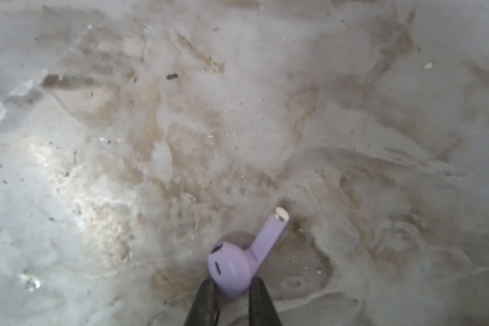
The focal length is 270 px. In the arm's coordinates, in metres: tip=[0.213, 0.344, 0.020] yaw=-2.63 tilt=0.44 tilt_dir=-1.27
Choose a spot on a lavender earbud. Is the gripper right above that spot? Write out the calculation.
Lavender earbud: at (234, 265)
Spot straight below the gripper: (229, 294)
Gap right in the image ≈ 0.001 m
Gap up in the image ≈ 0.011 m
Image right, in the arm's axes = (cos(yaw), sin(yaw)) = (cos(-2.63), sin(-2.63)) = (-0.872, -0.490)
Image up, in the arm's axes = (-sin(yaw), cos(yaw)) = (0.490, -0.872)
Move = gap right × image right + gap up × image up = 0.001 × (-0.872, -0.490) + 0.011 × (0.490, -0.872) = (0.005, -0.010) m
Goal = tip + move = (0.213, 0.344) + (0.005, -0.010) = (0.218, 0.334) m
Length of the move = √(0.005² + (-0.010)²) = 0.011 m
Lined up (within 0.02 m)? 0.011 < 0.02, so yes
